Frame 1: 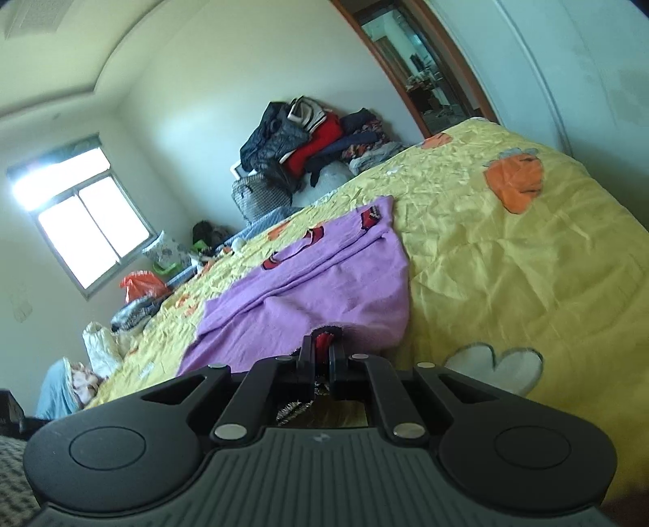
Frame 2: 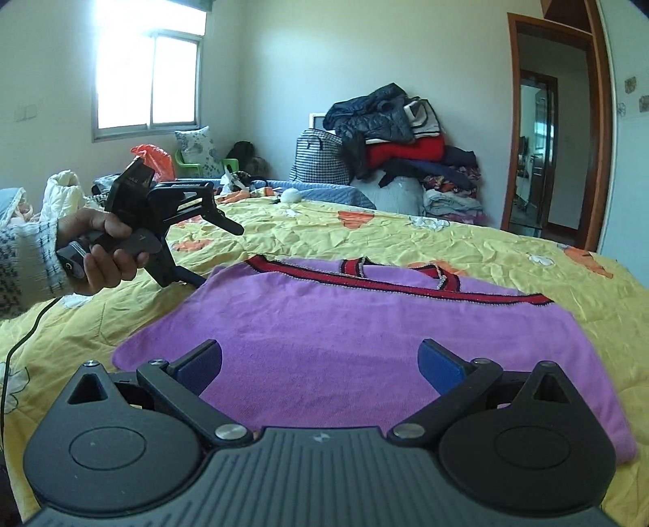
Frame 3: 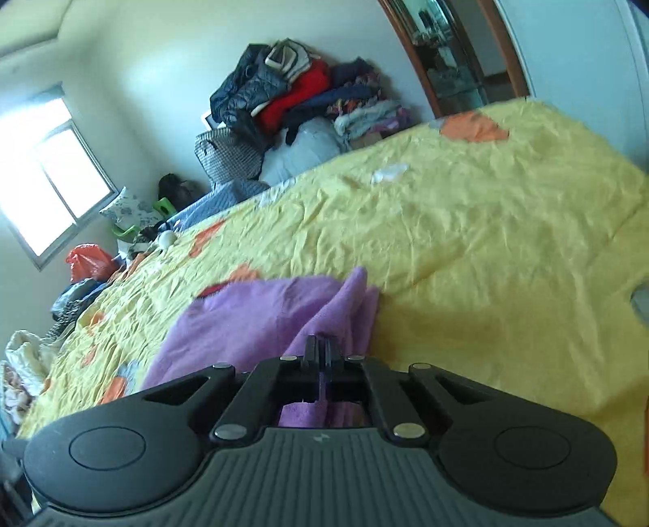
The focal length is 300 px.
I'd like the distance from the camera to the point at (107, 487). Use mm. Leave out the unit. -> 32
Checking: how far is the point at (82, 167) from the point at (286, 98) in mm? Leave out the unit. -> 2090
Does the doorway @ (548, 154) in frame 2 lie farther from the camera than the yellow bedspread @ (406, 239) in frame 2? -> Yes
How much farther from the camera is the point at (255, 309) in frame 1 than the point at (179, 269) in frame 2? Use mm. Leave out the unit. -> 163
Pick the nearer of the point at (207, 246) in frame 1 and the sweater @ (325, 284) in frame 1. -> sweater @ (325, 284) in frame 1
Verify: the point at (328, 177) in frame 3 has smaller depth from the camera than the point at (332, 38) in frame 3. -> Yes
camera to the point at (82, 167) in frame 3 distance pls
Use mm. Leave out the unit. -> 2089
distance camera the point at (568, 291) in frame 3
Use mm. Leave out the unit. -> 145
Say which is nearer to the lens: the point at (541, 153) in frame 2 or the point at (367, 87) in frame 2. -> point at (367, 87) in frame 2
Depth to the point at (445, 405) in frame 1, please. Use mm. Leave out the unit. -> 64
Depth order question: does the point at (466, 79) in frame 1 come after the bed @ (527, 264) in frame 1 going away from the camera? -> Yes
